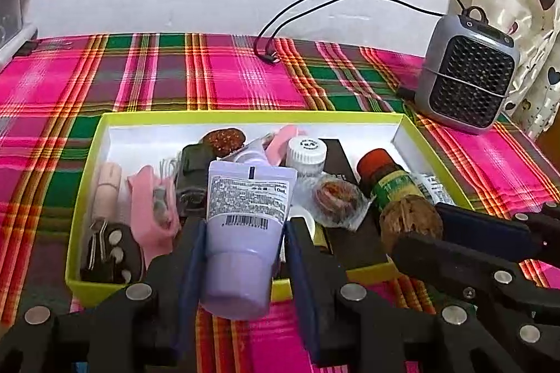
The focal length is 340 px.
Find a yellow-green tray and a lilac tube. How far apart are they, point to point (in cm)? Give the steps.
Yellow-green tray: pixel (138, 117), depth ≈ 26.5 cm
Lilac tube: pixel (243, 237), depth ≈ 10.8 cm
Offset in the image plane ≈ 9.9 cm
Depth offset = 26.5 - 10.8 = 15.7 cm
Distance = √(offset in the image plane² + depth offset²) = √(9.9² + 15.7²) = 18.6 cm
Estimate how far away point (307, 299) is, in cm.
7.9
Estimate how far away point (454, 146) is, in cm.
33.4
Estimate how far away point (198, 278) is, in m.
0.098
